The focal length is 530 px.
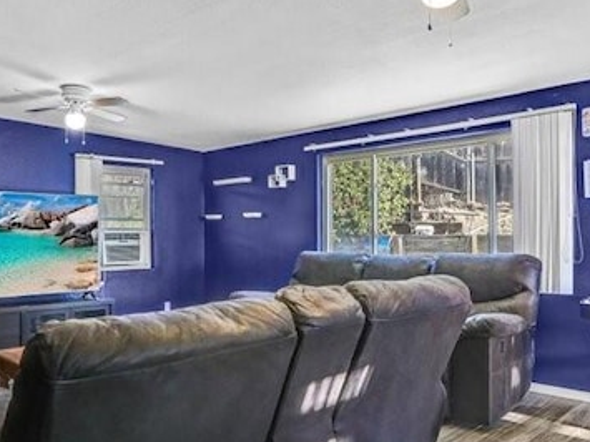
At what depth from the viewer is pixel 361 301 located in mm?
1975

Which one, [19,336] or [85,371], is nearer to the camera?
[85,371]

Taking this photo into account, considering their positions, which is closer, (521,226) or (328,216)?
(521,226)

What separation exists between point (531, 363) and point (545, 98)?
2.03 m

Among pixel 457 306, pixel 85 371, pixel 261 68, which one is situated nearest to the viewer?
pixel 85 371

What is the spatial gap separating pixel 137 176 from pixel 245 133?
1436 millimetres

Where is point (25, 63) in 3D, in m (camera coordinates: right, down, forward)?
(-1.79, -1.03, 3.50)

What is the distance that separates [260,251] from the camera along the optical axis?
254 inches

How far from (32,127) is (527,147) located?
4615mm

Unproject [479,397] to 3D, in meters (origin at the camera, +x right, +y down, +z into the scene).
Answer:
(1.11, 1.08, 3.22)

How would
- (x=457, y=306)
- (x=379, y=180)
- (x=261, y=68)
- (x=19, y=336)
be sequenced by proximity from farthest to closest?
1. (x=379, y=180)
2. (x=19, y=336)
3. (x=261, y=68)
4. (x=457, y=306)

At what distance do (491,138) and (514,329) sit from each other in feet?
6.26

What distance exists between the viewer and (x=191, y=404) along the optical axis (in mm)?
1469

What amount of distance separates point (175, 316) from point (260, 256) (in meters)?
4.97

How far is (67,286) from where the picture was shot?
5075 millimetres

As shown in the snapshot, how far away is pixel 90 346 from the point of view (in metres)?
1.24

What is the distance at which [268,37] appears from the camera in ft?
10.4

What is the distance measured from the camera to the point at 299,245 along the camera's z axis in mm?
6079

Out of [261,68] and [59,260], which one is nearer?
[261,68]

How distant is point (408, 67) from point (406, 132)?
4.51 ft

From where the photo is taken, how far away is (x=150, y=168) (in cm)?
639

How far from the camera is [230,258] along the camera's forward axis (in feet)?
22.1

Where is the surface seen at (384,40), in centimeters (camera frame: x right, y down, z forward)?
(53, -107, 326)
